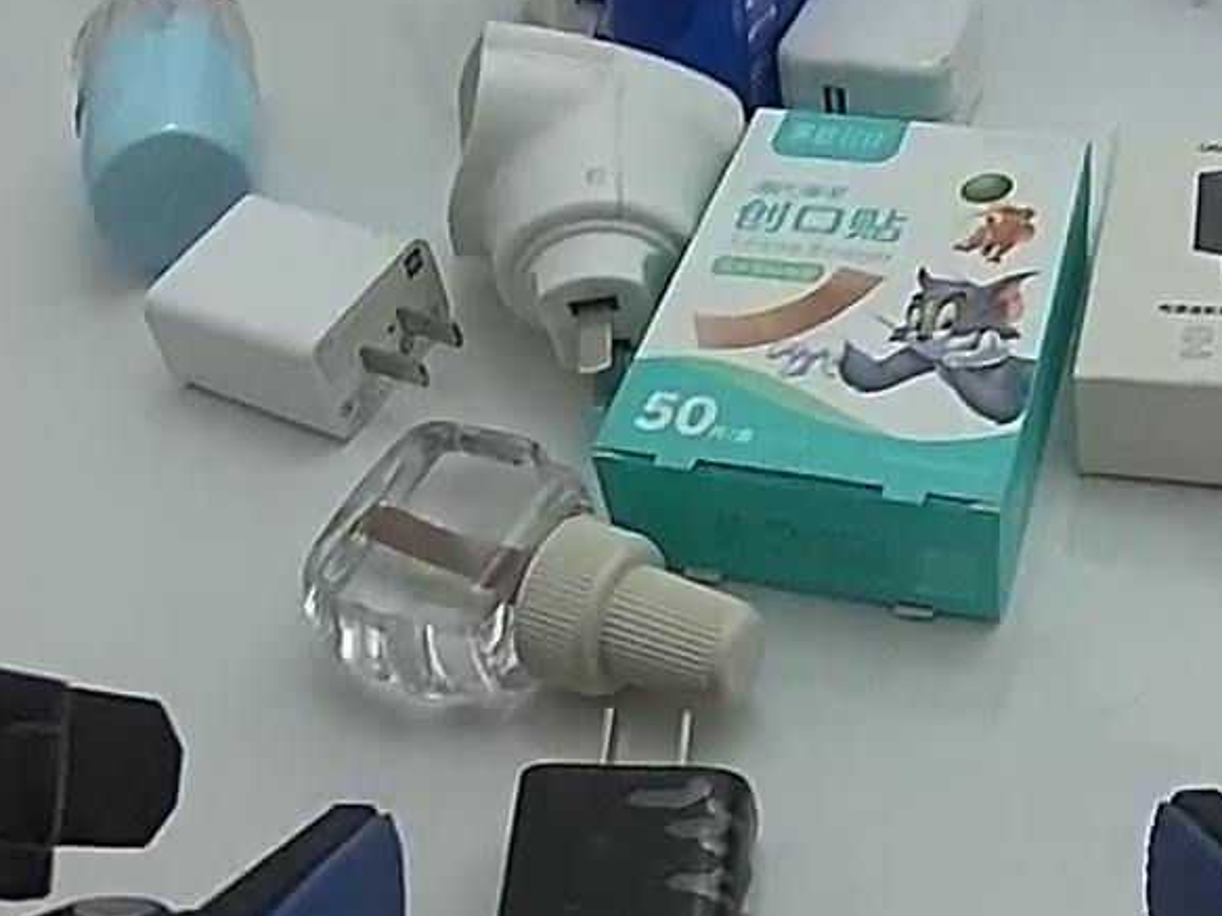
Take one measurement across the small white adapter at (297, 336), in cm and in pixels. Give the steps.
Physical size ≈ 4.2 cm
Edges: (270, 412), (339, 221)
Size in pixels = √((339 - 270)² + (412 - 221)²) = 203 px
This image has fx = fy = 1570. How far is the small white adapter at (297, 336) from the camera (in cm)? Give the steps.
Distance from the camera = focal length · physical size / size in pixels = 1570 · 4.2 / 203 = 32.5 cm
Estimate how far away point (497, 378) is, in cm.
31.6
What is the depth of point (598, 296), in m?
0.286
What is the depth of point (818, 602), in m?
0.268
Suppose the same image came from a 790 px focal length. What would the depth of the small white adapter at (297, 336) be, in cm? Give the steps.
Distance from the camera = focal length · physical size / size in pixels = 790 · 4.2 / 203 = 16.3 cm
